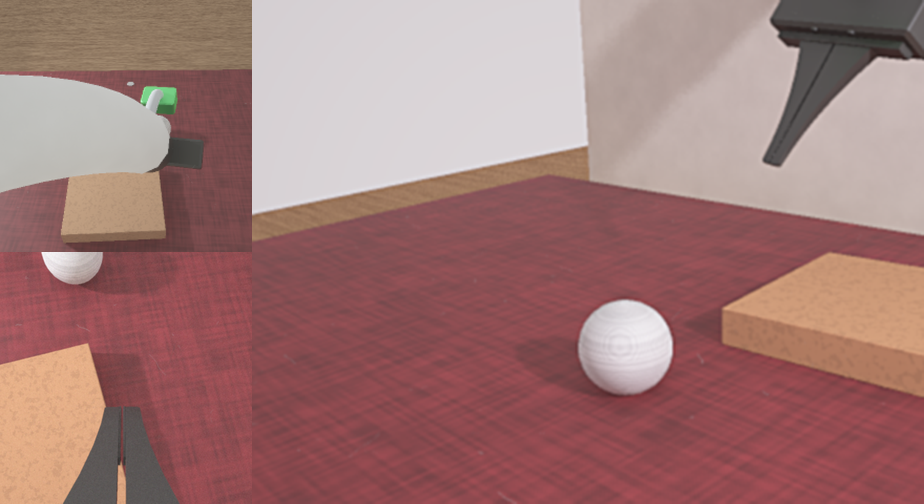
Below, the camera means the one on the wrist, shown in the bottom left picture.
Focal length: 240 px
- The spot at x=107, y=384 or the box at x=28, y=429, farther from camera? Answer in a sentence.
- Depth comparison of the spot at x=107, y=384 and the box at x=28, y=429: the farther is the spot at x=107, y=384.
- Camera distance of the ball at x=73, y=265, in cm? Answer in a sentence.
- The camera sees the ball at x=73, y=265 at a depth of 20.9 cm.
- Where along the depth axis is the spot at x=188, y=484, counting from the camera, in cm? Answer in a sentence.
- The distance from the camera to the spot at x=188, y=484 is 21.7 cm.
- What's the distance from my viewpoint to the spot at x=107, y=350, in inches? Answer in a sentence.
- Relative to the camera, the spot at x=107, y=350 sits at a depth of 9.4 in.
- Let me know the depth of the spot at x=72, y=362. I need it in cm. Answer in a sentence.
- Seen from the camera, the spot at x=72, y=362 lies at a depth of 20.5 cm.
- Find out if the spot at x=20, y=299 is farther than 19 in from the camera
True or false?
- false
